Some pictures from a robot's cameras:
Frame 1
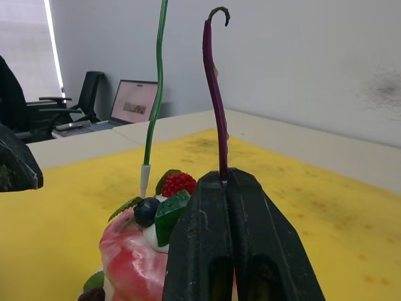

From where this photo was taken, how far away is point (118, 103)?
Close to 116.9 cm.
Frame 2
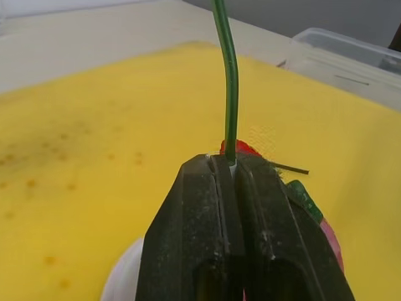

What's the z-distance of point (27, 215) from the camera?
Roughly 21.8 cm from the viewpoint.
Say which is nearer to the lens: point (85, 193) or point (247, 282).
Point (247, 282).
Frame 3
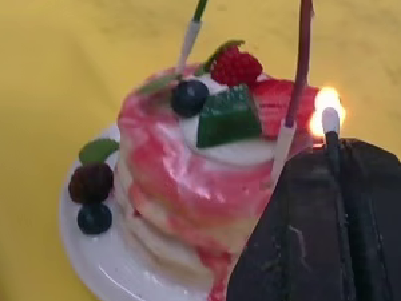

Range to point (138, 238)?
That's 22.1 cm.
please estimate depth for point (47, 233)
Its depth is about 24.5 cm.
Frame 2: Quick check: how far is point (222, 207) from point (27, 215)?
Roughly 19.5 cm.
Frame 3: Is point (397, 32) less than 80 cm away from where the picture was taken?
Yes.
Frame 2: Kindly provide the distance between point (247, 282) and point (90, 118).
Roughly 28.4 cm.
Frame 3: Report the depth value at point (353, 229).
Looks like 7.1 cm.
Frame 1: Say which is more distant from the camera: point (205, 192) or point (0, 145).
Point (0, 145) is farther.
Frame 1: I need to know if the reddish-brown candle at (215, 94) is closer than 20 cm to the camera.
Yes.
